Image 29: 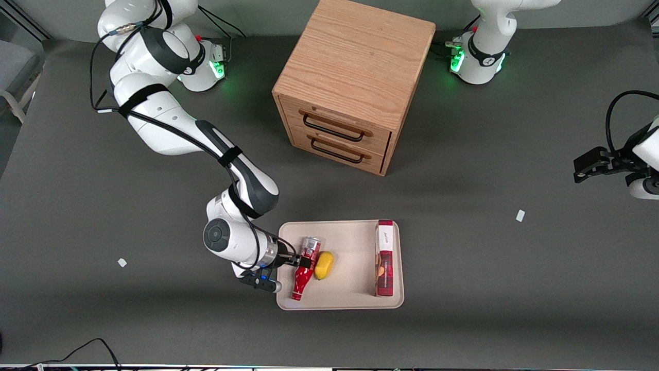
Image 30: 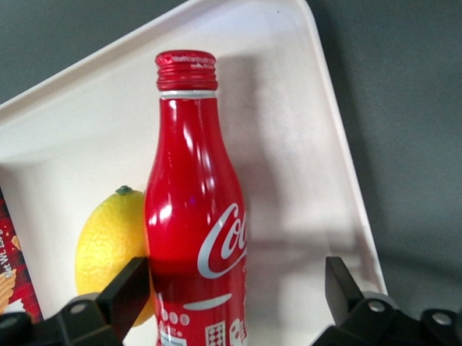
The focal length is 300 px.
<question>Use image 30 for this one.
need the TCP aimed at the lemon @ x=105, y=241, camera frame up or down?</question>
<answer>up</answer>
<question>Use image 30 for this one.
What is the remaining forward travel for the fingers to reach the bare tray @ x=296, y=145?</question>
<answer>about 0.014 meters</answer>
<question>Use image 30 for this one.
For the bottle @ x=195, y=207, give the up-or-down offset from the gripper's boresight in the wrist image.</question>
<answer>up 0.036 meters</answer>
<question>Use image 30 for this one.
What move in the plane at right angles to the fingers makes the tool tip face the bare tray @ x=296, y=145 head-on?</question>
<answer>right 0.033 meters, then up 0.060 meters</answer>
